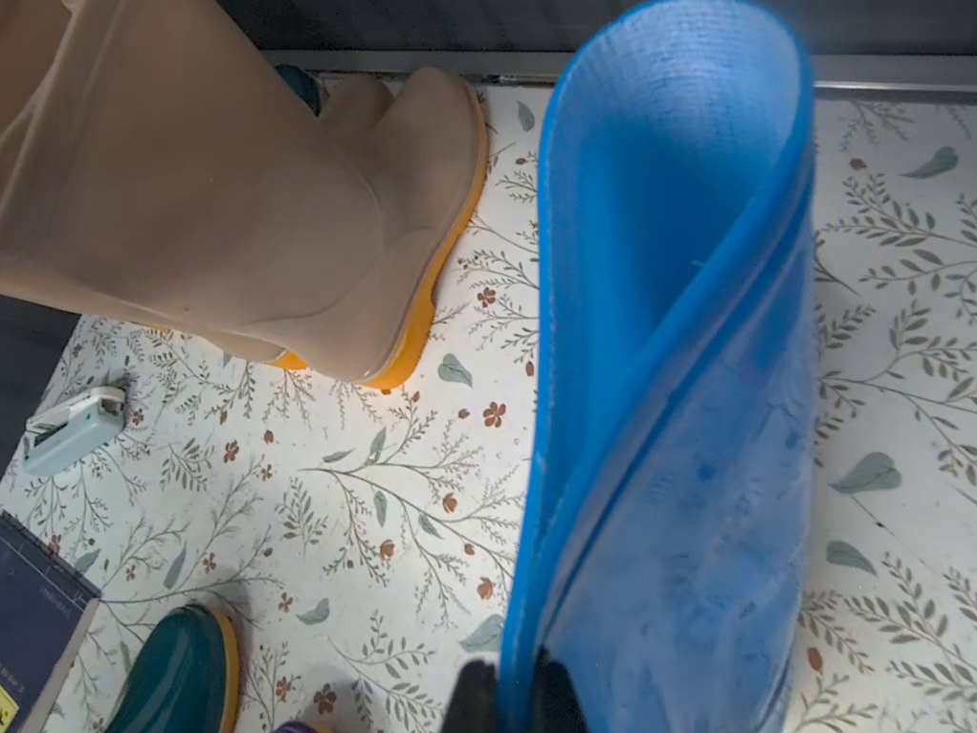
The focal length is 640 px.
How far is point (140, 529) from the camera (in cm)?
53.1
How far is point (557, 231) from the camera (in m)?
0.115
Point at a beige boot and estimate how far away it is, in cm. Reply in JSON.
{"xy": [164, 183], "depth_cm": 28.0}
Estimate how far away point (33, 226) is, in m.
0.236
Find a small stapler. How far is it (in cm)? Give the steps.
Position in the image: (81, 422)
Endpoints: (23, 457), (125, 400)
Apparent size = √((125 - 23)² + (457 - 400)²) = 117 px
True size ≈ 10.4 cm
Distance from the camera = focal length · true size / apparent size = 640 · 10.4 / 117 = 56.9 cm
